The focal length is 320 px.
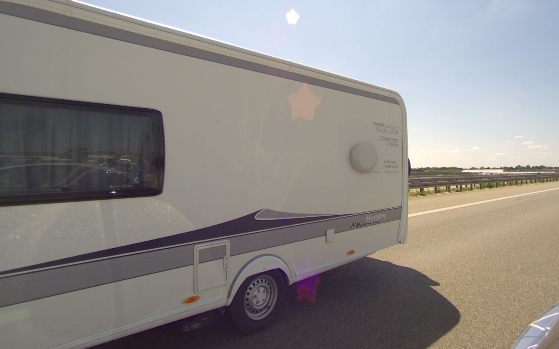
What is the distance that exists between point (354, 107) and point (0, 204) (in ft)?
11.0

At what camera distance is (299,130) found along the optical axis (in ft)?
10.8

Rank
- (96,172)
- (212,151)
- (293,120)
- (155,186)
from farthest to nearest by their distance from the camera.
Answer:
(293,120), (212,151), (155,186), (96,172)

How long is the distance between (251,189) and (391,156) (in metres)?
2.55

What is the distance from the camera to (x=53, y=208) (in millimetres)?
1920

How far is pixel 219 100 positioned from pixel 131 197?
101cm

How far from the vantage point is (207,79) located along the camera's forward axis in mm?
2604

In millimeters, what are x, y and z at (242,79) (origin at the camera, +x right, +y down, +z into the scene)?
(-320, -804, 2827)

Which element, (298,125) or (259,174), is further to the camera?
(298,125)

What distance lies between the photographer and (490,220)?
9238 mm

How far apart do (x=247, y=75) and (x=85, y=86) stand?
4.21ft

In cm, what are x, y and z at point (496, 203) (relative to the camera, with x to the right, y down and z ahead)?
(911, 117, 1358)

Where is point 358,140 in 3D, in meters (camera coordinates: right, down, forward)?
(0.97, -0.40, 3.94)

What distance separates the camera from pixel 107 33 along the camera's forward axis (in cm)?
208

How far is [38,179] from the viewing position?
1882 mm

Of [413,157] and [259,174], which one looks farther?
[413,157]

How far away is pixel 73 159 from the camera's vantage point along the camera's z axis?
2.02 meters

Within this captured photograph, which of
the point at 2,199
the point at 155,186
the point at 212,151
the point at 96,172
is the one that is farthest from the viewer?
the point at 212,151

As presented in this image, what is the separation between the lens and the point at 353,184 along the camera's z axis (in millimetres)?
3886

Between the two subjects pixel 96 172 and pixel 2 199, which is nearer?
pixel 2 199

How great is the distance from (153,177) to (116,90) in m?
0.63

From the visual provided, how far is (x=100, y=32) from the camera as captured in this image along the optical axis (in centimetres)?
201

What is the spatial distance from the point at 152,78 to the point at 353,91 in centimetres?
237
